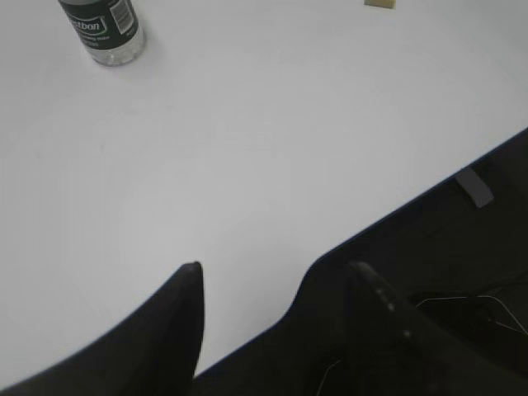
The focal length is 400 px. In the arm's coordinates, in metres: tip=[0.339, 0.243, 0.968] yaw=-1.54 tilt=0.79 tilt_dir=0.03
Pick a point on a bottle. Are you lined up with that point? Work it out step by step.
Bottle: pixel (107, 26)
Where the gripper would land if lowered straight down: (264, 359)
Error right in the image: about -0.145 m
Error up in the image: about 0.259 m
Image right, in the arm's axes = (cos(yaw), sin(yaw)) = (cos(-1.54), sin(-1.54)) = (0.031, -1.000)
Image up, in the arm's axes = (-sin(yaw), cos(yaw)) = (1.000, 0.031)
Move = error right * image right + error up * image up = -0.145 * (0.031, -1.000) + 0.259 * (1.000, 0.031) = (0.255, 0.153) m
New position = tip + move = (0.339, 0.243) + (0.255, 0.153) = (0.594, 0.396) m
Length of the move = sqrt(0.255^2 + 0.153^2) = 0.297 m
Lined up (within 0.02 m)? 0.297 >= 0.02, so no
